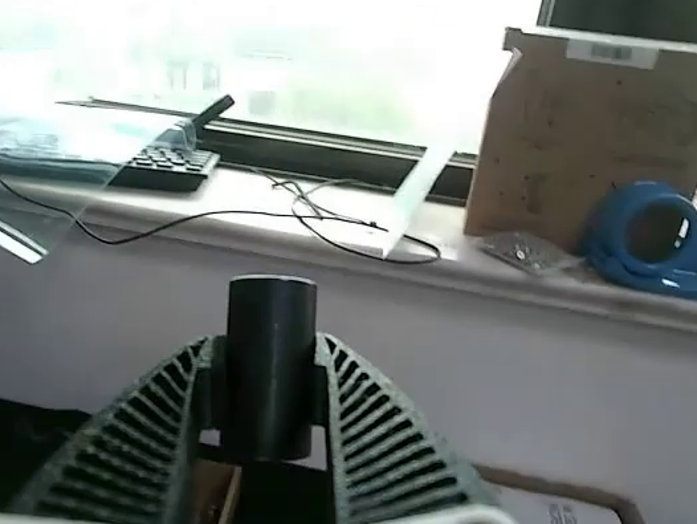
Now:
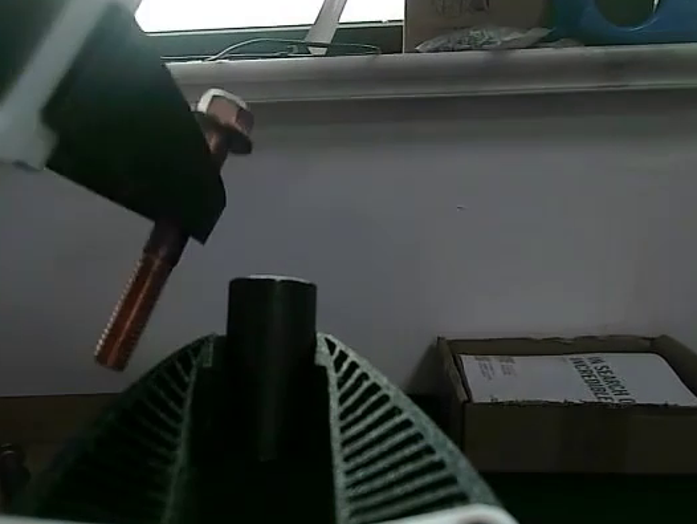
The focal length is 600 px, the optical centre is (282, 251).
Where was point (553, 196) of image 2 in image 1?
[560, 377]
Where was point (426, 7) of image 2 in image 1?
[488, 198]
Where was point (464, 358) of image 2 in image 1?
hidden
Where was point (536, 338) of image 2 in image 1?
[525, 476]
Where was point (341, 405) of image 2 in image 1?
on the gripper
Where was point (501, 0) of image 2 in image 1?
[551, 209]
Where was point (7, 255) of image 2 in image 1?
[124, 324]
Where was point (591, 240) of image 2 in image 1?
[584, 415]
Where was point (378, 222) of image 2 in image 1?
[415, 363]
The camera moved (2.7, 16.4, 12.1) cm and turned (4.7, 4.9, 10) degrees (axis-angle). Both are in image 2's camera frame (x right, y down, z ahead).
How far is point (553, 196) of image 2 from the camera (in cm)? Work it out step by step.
In image 1: (560, 377)
Lens distortion: small
Corrected for the turn = (560, 377) rotated by (-4.7, -4.9, -10) degrees = (525, 378)
Shift in y = 378 - 196 = 182 px
Pixels from centre = 378 - 251 = 127 px
Depth = (focal length · move down - pixels from centre · move ahead) / shift = (600 · 16.4 - 127 · 12.1) / 182 = (9840 - 1536.7) / 182 = 8303.3 / 182 = 45.6 cm
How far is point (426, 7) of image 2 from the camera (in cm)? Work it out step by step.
In image 1: (488, 198)
Lens distortion: small
Corrected for the turn = (488, 198) rotated by (-4.7, -4.9, -10) degrees = (424, 218)
Shift in y = 218 - 7 = 211 px
Pixels from centre = 218 - 251 = -33 px
Depth = (focal length · move down - pixels from centre · move ahead) / shift = (600 · 16.4 - (-33) · 12.1) / 211 = (9840 - (-399.3)) / 211 = 10239.3 / 211 = 48.5 cm
